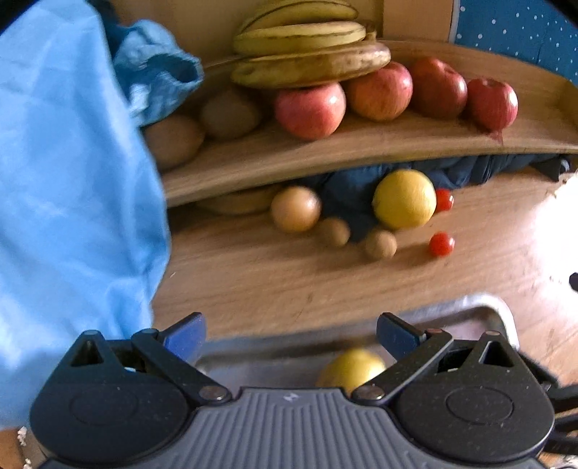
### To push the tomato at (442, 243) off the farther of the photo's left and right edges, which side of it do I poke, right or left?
right

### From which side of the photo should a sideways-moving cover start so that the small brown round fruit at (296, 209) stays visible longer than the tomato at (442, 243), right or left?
right

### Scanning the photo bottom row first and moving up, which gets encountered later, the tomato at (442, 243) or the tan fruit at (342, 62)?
the tan fruit

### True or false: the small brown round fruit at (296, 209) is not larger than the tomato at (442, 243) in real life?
false

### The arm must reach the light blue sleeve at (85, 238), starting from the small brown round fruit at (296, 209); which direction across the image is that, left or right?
left

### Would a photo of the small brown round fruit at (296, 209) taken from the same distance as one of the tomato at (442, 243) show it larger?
yes

